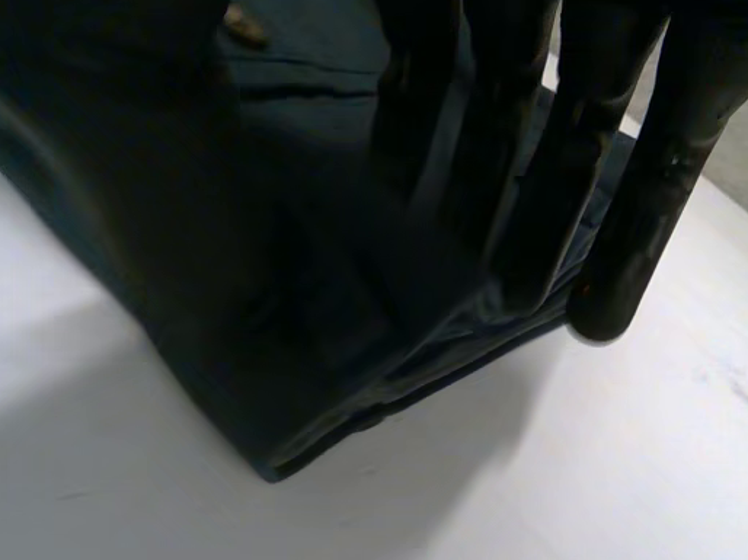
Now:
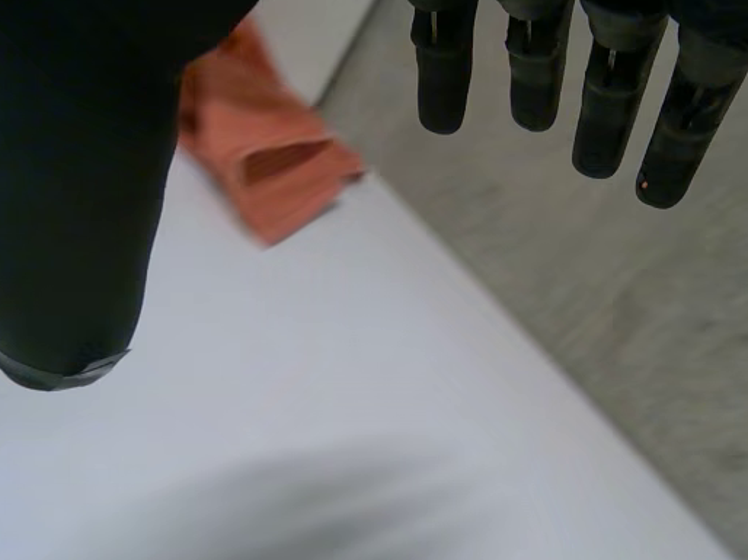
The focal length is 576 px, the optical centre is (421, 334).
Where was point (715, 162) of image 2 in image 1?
out of view
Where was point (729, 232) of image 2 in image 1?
out of view
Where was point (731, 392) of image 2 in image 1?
out of view
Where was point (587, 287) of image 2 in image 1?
out of view
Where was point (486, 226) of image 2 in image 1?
out of view
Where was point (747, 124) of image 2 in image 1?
out of view
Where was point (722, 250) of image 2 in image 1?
out of view
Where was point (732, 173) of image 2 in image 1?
out of view
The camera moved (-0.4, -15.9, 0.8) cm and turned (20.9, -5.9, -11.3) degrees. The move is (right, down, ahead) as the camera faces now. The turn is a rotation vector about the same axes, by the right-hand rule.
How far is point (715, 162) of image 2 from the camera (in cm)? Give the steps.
In image 1: out of view, so can't triangulate
Depth: about 58.7 cm
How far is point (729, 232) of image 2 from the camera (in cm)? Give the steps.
In image 1: out of view, so can't triangulate
Depth: about 57.9 cm
